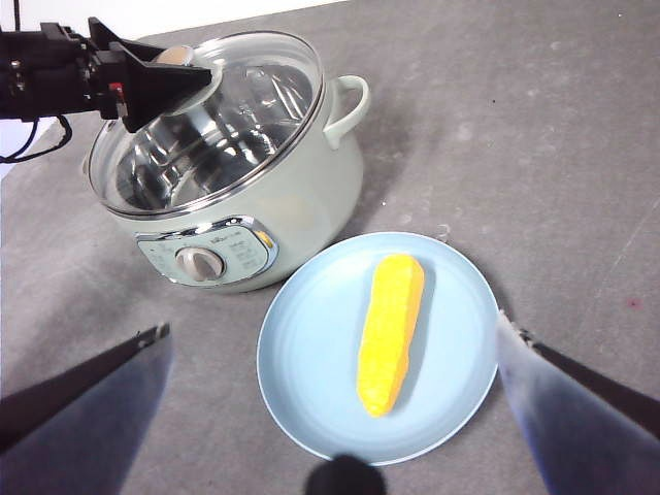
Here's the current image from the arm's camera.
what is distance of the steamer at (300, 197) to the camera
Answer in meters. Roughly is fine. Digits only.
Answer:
0.40
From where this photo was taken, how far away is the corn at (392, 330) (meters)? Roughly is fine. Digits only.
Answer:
0.35
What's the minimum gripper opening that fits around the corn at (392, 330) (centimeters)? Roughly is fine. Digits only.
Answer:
4
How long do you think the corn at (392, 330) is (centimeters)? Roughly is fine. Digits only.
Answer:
13
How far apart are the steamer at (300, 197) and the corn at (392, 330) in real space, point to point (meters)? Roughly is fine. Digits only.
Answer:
0.14
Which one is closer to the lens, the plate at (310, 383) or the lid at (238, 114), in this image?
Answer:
plate
